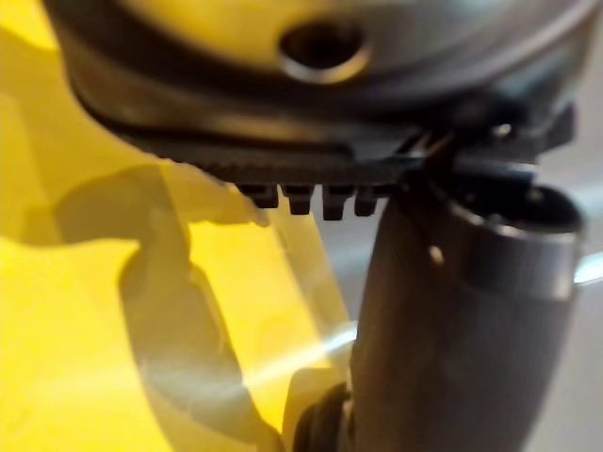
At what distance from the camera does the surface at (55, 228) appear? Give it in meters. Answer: 0.089 meters
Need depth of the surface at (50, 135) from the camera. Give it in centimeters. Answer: 9.3 centimeters
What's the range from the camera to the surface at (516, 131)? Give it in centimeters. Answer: 5.1 centimeters
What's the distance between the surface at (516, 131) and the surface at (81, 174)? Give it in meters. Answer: 0.126 meters
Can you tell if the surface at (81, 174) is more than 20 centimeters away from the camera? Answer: No
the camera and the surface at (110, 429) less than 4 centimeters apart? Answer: No
